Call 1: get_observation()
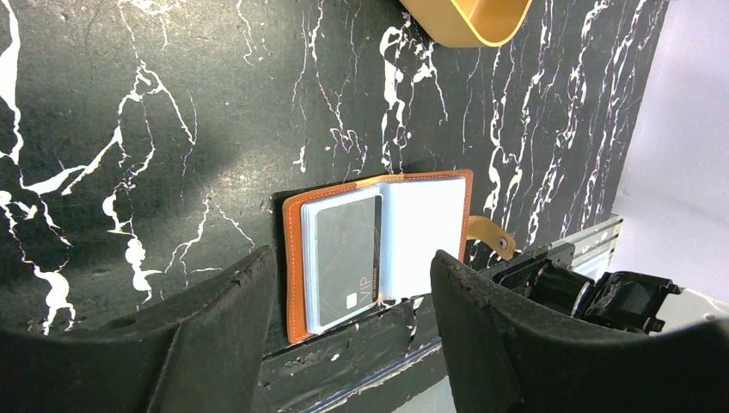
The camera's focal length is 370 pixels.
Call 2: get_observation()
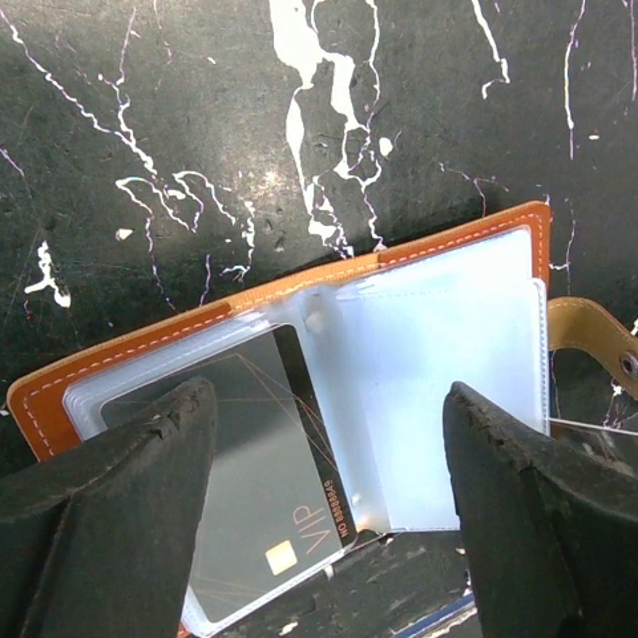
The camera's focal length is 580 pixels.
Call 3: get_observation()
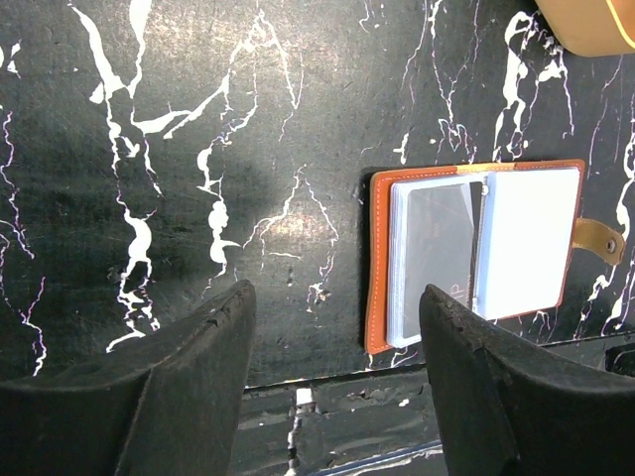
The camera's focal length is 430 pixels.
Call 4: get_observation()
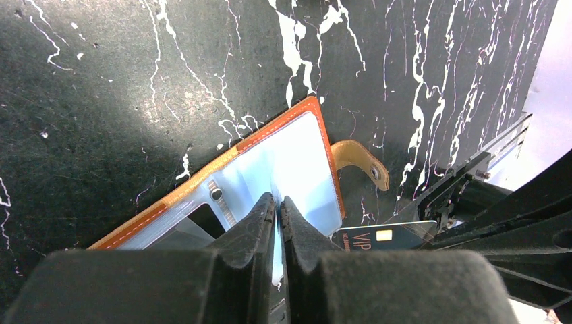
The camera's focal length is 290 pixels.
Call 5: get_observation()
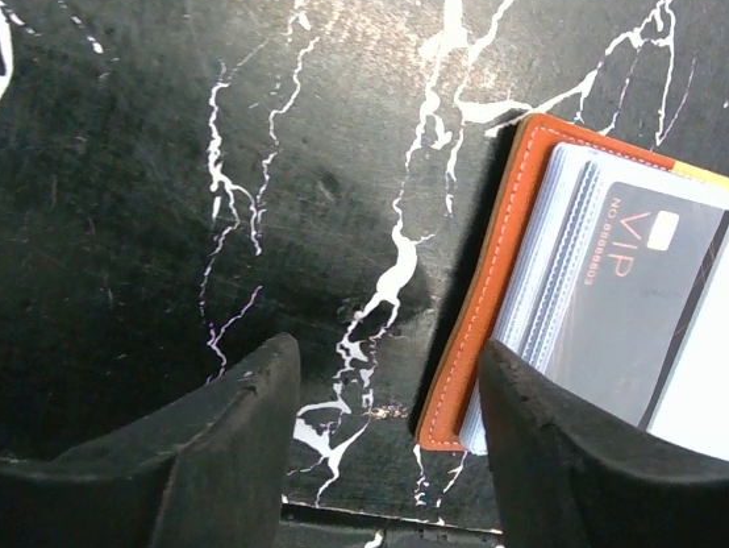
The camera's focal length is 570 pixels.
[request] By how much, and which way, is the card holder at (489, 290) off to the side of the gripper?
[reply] The arm's lateral step to align the jaws with the card holder at (489, 290) is 0.029 metres right.
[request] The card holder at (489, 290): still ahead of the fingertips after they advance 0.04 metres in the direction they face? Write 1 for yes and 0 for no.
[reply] 0
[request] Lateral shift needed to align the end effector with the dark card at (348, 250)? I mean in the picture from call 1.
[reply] The side-to-side move that centers the gripper on the dark card at (348, 250) is 0.004 metres left.
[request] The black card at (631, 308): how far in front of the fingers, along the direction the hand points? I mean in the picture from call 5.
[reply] The axial distance from the jaws to the black card at (631, 308) is 0.020 metres.
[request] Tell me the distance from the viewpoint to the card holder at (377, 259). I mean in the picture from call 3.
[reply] The camera is separated from the card holder at (377, 259) by 0.226 metres.
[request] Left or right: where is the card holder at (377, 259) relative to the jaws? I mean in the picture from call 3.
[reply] To bring the tool in line with the card holder at (377, 259), nudge it right.
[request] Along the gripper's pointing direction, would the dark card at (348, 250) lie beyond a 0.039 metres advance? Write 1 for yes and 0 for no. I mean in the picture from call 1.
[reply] 1
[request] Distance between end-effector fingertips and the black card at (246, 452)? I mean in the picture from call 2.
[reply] The straight-line distance between the gripper tips and the black card at (246, 452) is 0.031 metres.
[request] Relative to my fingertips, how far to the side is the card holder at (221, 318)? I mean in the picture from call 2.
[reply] The left/right gap between the gripper fingers and the card holder at (221, 318) measures 0.027 metres left.
